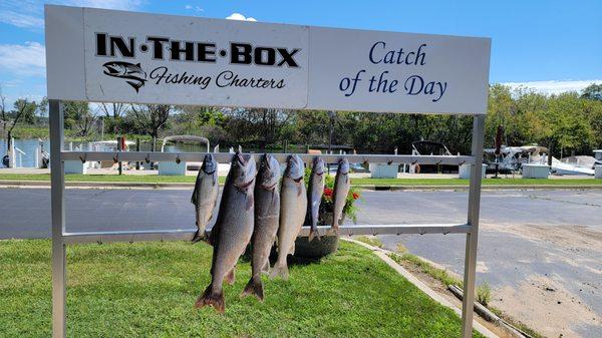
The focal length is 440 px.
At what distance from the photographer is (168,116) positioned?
171 ft

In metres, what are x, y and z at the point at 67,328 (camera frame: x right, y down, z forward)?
(-2.14, 1.46, 4.01)

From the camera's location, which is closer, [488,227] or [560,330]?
[560,330]

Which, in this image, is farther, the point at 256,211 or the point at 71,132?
the point at 71,132

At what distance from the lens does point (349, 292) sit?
5223 millimetres

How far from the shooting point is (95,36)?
2750mm

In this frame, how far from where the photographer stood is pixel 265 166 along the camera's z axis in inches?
98.0

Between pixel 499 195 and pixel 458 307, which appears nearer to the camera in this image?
pixel 458 307

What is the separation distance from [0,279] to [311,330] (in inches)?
149

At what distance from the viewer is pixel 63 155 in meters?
2.87

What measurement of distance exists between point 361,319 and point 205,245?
3.41 meters

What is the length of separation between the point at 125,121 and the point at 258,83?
192ft

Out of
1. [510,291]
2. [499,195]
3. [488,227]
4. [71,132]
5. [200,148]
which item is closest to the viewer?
[510,291]

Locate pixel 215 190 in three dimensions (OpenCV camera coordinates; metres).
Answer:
(-0.49, 0.12, 2.50)

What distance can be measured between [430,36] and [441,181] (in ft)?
66.0

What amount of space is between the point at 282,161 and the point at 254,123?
44.6 meters

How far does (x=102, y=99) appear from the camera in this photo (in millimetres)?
2824

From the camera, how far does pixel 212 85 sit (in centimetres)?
294

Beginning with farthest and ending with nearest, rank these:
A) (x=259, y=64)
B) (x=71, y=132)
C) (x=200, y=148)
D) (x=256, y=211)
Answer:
(x=71, y=132)
(x=200, y=148)
(x=259, y=64)
(x=256, y=211)

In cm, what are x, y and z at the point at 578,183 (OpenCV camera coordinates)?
(1543, 78, 2438)

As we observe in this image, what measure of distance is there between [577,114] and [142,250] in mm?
61799

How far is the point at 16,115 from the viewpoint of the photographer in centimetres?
5478

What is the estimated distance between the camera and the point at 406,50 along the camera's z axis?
10.7 ft
